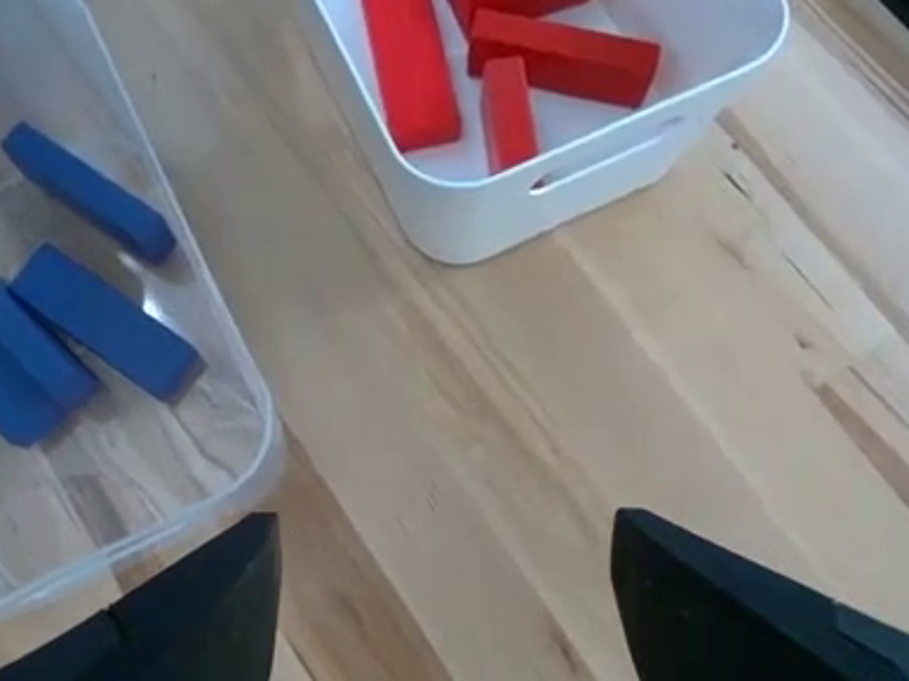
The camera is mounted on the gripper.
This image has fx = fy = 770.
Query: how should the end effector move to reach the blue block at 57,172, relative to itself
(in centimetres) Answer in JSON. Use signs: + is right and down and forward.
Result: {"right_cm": -14.2, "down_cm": -3.8, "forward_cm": 22.3}
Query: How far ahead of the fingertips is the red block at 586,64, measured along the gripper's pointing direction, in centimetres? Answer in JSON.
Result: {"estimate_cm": 23.9}
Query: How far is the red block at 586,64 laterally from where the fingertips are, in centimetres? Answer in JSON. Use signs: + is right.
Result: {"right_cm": 7.0}
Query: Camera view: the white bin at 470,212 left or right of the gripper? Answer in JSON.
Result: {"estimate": "right"}
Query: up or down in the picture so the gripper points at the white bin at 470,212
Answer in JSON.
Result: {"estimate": "up"}
